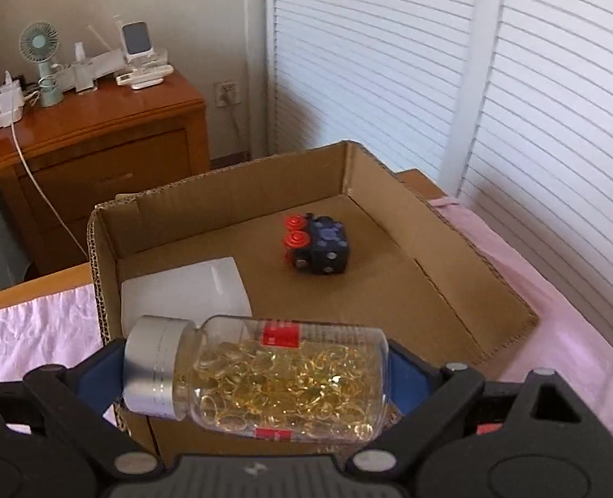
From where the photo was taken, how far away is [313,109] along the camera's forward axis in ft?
3.529

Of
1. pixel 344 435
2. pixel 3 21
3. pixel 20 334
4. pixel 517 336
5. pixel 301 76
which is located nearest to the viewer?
pixel 344 435

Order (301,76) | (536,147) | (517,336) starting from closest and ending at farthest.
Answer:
(517,336) → (536,147) → (301,76)

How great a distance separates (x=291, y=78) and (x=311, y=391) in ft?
3.725

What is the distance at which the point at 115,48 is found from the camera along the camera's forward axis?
0.921 meters

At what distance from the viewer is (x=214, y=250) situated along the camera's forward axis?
349 mm

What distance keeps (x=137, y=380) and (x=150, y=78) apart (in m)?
0.879

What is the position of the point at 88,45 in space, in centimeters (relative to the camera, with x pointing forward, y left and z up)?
(87.2, 56.7, 55.2)

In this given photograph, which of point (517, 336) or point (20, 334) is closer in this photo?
point (517, 336)

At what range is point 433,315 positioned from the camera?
306 mm

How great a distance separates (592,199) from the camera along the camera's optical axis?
445 millimetres

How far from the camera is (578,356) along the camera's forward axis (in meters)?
0.293

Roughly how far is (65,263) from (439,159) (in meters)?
0.841

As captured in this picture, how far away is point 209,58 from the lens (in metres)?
1.107

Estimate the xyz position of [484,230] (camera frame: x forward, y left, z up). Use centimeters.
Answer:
(41.2, -19.5, 2.0)

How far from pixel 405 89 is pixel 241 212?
530 mm

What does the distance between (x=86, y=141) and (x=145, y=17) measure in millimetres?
491

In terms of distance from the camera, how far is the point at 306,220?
0.341 m

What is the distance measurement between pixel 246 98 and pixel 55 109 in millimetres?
660

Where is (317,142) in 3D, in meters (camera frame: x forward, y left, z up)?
(1.120, -0.035, 0.298)

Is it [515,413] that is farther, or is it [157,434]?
[157,434]

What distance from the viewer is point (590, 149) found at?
423 mm

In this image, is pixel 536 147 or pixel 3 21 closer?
pixel 536 147
